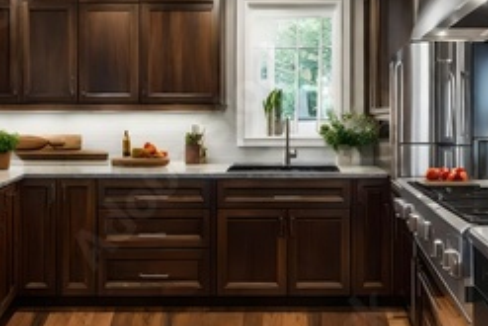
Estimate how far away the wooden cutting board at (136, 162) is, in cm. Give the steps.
Endpoints: (110, 161), (169, 162)
Physical size ≈ 39.2 cm
Size in the image = √((169 - 110)² + (162 - 161)²) = 59 px
Focal length ≈ 610 px
Depth = focal length × physical size / size in the image = 610 × 39.2 / 59 = 405.3 cm
